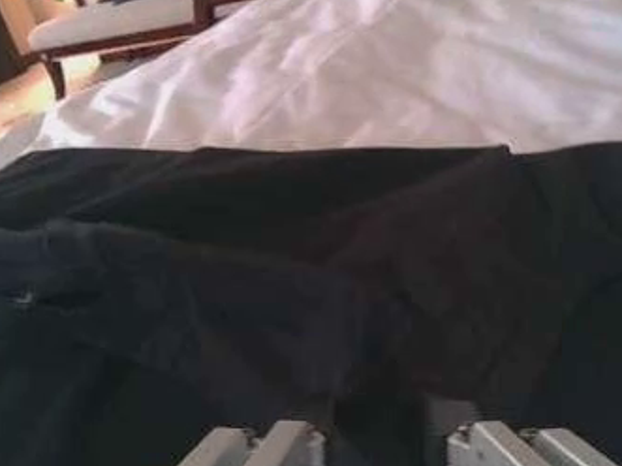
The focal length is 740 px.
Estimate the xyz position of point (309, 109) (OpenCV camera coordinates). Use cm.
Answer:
(-0.1, -10.4, 62.9)

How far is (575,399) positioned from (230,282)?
15.7cm

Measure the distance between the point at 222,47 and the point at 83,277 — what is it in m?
0.610

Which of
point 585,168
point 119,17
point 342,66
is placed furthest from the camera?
point 119,17

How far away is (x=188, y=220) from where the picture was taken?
0.445 meters

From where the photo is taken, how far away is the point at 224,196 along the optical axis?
449 millimetres

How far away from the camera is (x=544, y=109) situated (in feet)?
1.689

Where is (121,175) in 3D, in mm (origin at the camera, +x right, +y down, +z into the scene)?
(-133, -40, 524)

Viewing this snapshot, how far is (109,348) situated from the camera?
1.156 feet

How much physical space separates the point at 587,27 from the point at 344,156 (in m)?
0.309

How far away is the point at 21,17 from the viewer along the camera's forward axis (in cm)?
526.4

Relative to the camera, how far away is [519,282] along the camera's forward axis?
1.064 feet

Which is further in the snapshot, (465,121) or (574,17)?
(574,17)

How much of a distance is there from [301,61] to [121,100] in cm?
21.1

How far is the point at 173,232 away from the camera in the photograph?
1.452 ft

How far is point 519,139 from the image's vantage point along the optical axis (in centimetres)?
47.9

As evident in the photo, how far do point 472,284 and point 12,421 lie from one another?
0.211 m

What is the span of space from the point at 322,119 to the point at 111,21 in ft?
11.241

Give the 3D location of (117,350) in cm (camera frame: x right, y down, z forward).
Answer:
(-9.1, 5.6, 35.0)

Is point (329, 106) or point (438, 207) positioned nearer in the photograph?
point (438, 207)

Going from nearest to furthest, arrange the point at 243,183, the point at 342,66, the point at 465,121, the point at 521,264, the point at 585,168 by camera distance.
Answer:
1. the point at 521,264
2. the point at 585,168
3. the point at 243,183
4. the point at 465,121
5. the point at 342,66

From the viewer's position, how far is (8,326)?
371mm
